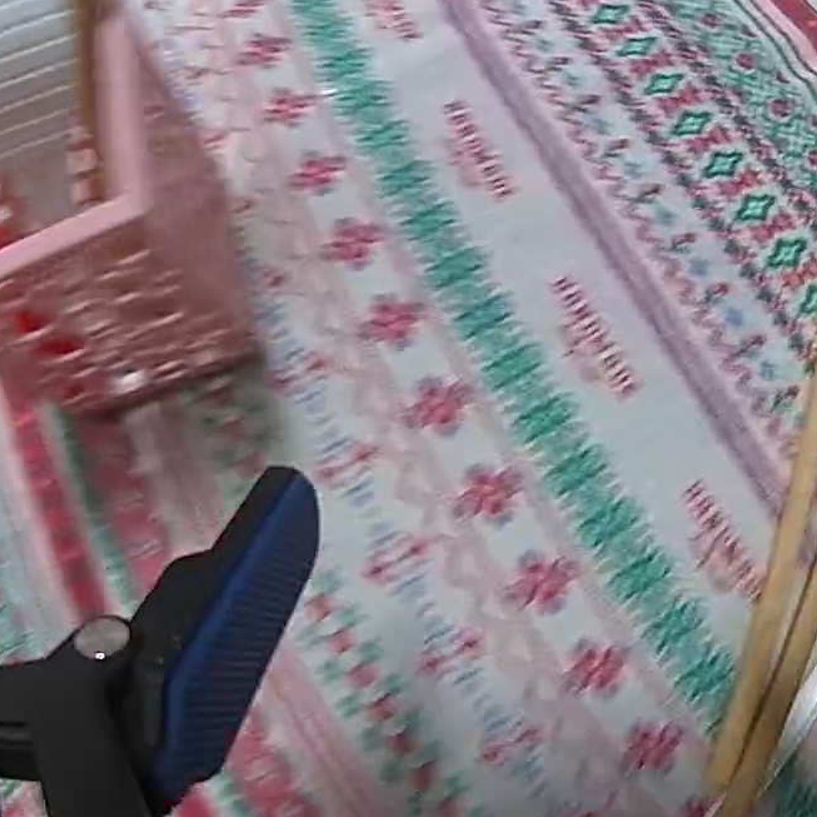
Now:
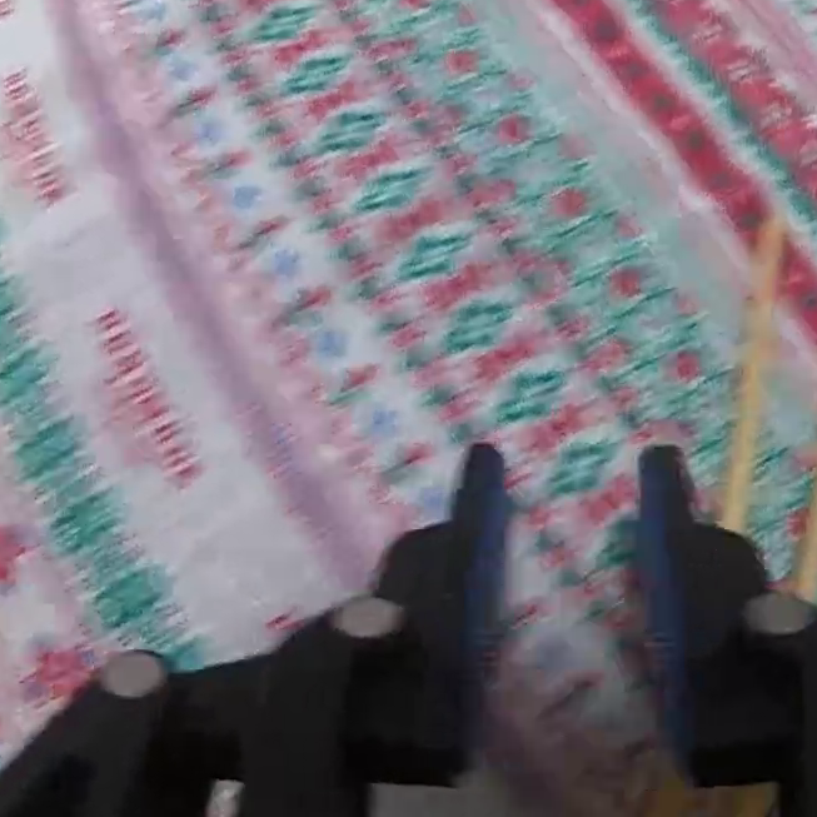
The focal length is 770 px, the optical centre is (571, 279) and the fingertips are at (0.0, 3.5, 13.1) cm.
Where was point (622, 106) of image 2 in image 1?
[774, 13]
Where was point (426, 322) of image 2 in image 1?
[659, 118]
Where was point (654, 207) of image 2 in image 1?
[796, 69]
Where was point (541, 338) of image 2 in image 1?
[728, 133]
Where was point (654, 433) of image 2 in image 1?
[798, 194]
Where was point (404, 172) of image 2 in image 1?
[643, 37]
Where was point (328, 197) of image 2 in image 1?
[598, 47]
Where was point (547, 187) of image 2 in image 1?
[730, 52]
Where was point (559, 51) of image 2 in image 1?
out of view
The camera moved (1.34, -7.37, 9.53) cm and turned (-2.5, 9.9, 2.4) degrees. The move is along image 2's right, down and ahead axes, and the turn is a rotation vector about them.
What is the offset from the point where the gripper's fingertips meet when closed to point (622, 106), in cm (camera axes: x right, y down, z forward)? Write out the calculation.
Match in image 1: (774, 13)
Lens distortion: too large to triangulate
Depth by eye ≈ 18.3 cm
Right of the camera = (x - centre x) × depth / focal length = (622 - 571) × 18.3 / 770 = 1.2 cm
Down from the camera = (y - centre y) × depth / focal length = (106 - 279) × 18.3 / 770 = -4.1 cm
Offset = (right, down, depth) - fingertips = (1.2, -4.1, 18.3) - (0.0, 3.5, 13.1) = (1.2, -7.6, 5.2) cm
Would the fingertips close on that exact spot? no
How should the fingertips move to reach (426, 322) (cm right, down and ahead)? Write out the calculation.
Match in image 1: (659, 118)
Lens distortion: small
Corrected for the turn = (659, 118) rotated by (2.5, -9.9, -2.4) degrees = (518, 82)
Disparity in y = 82 - 322 = -240 px
Pixels from centre = 82 - 279 = -197 px
Depth = (focal length × move down - pixels from centre × move ahead) / disparity = (770 × (-7.37) - (-197) × 9.53) / (-240) = (-5674.9 - (-1877.41)) / (-240) = -3797.49 / (-240) = 15.8 cm
Right of the camera = (x - centre x) × depth / focal length = (426 - 571) × 15.8 / 770 = -3.0 cm
Down from the camera = (y - centre y) × depth / focal length = (322 - 279) × 15.8 / 770 = 0.9 cm
Offset = (right, down, depth) - fingertips = (-3.0, 0.9, 15.8) - (0.0, 3.5, 13.1) = (-3.0, -2.6, 2.7) cm
Would the fingertips close on that exact spot? no
